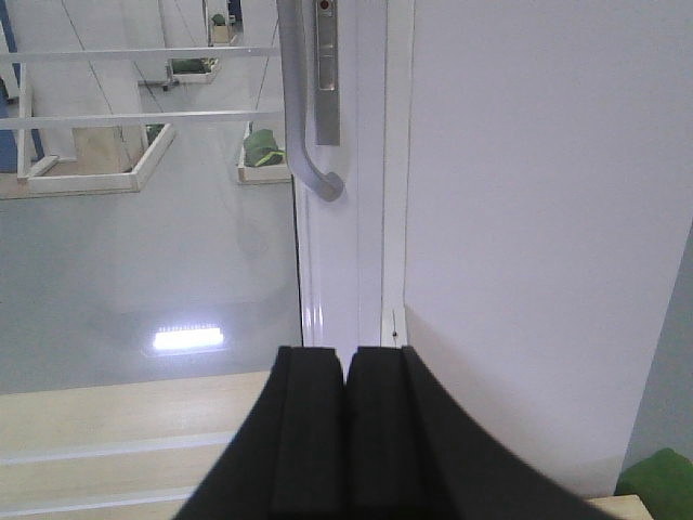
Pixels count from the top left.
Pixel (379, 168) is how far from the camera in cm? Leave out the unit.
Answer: 63.7
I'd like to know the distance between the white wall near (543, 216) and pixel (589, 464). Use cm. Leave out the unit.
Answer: 52.2
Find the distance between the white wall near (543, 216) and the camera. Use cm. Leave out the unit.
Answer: 70.4
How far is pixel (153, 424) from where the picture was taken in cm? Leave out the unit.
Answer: 103.4
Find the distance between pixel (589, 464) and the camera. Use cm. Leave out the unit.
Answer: 95.8
